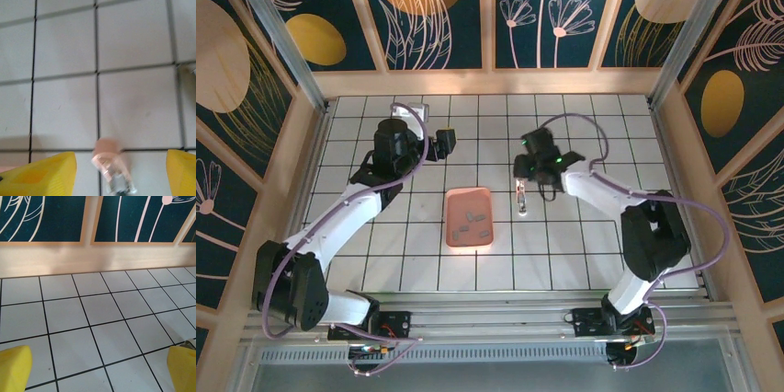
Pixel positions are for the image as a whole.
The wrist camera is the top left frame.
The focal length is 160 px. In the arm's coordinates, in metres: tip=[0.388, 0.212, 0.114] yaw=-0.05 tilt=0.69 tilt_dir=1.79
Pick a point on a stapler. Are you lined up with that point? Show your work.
Stapler: pixel (111, 167)
Going straight down, the gripper lands at: (139, 145)
Offset right in the picture ≈ -0.024 m
Offset up in the picture ≈ -0.019 m
Picture right, in the arm's axes = (cos(yaw), sin(yaw)) = (cos(-0.05), sin(-0.05)) = (0.999, -0.050)
Picture up, in the arm's axes = (-sin(yaw), cos(yaw)) = (0.050, 0.999)
Move = offset right × picture right + offset up × picture up = -0.024 × (0.999, -0.050) + (-0.019) × (0.050, 0.999) = (-0.025, -0.018) m
Goal = tip + move = (0.388, 0.212) + (-0.025, -0.018) = (0.363, 0.194) m
Length of the move = √((-0.025)² + (-0.018)²) = 0.031 m
Lined up (within 0.02 m)? 0.031 ≥ 0.02, so no
